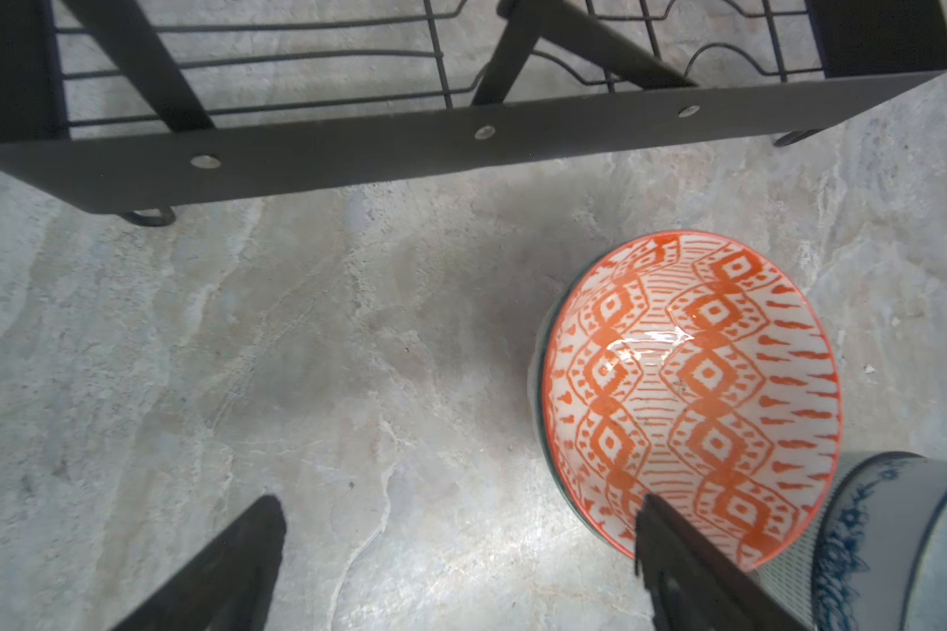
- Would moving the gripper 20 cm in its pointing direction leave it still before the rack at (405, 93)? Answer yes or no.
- No.
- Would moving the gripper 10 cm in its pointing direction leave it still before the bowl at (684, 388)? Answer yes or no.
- No.
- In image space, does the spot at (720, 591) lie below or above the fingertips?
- Below.
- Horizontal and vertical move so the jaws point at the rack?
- Left: 2.8 cm, then up: 8.2 cm.
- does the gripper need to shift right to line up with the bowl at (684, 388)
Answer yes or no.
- Yes.
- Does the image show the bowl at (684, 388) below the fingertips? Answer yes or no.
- No.
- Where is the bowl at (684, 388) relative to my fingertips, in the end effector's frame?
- Right: 10.7 cm, then down: 3.6 cm, then forward: 8.4 cm.
